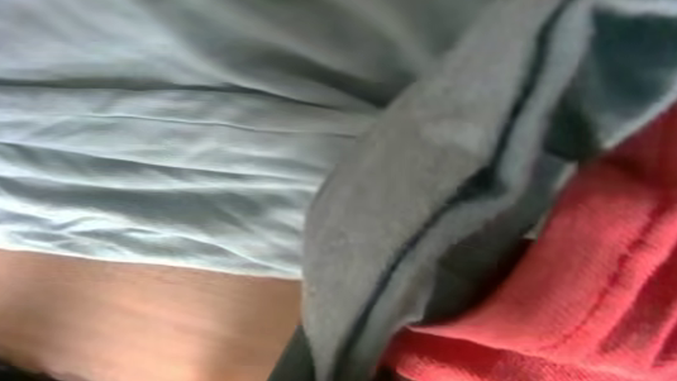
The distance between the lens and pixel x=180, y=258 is two hundred forty millimetres.
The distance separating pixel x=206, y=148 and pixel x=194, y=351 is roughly one hundred seventy-one millimetres.
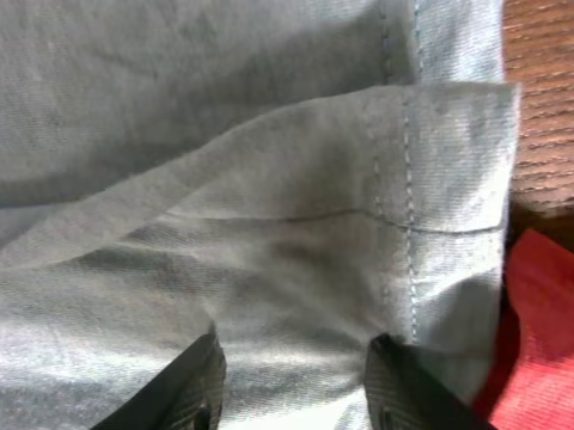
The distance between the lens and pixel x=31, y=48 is seventy-seven millimetres.
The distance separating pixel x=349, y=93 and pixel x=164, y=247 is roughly fifty-three millimetres.
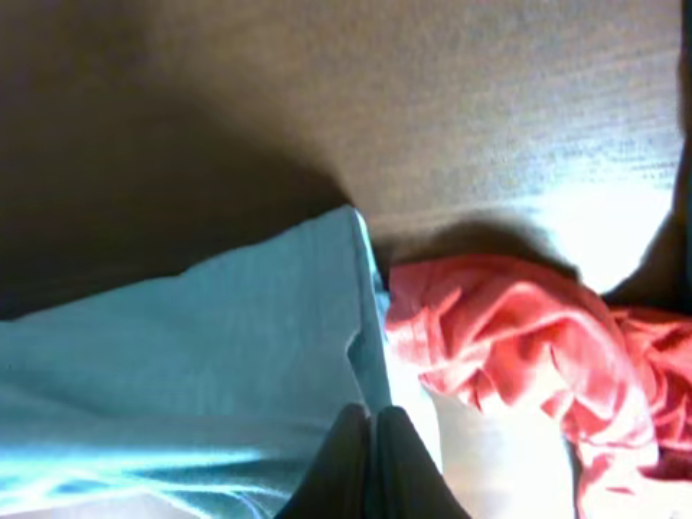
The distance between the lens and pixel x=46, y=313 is two hundred forty-one millimetres.
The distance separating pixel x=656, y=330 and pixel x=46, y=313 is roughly two hundred ninety-four millimetres.
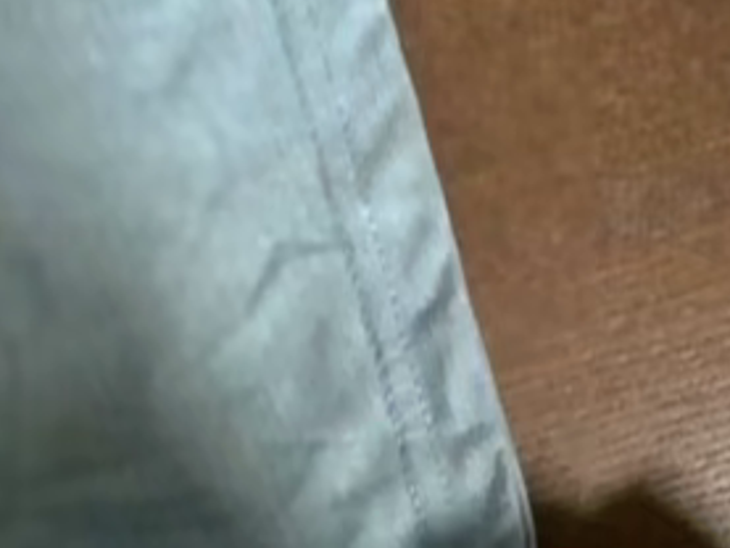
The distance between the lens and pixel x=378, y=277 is one hundred sixty-four millimetres.
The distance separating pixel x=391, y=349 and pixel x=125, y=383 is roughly fifty-one millimetres.
